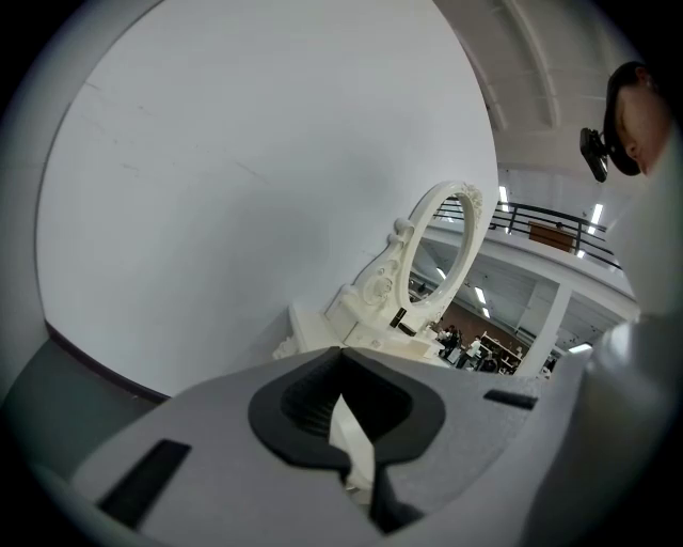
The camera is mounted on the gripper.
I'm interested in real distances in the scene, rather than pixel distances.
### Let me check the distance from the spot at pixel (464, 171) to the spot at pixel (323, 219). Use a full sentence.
The spot at pixel (464, 171) and the spot at pixel (323, 219) are 76.6 cm apart.

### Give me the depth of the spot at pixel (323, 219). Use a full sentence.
The camera's distance to the spot at pixel (323, 219) comes out to 42.3 cm.

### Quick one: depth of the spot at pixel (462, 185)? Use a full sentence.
Looking through the camera, the spot at pixel (462, 185) is about 54.0 cm away.

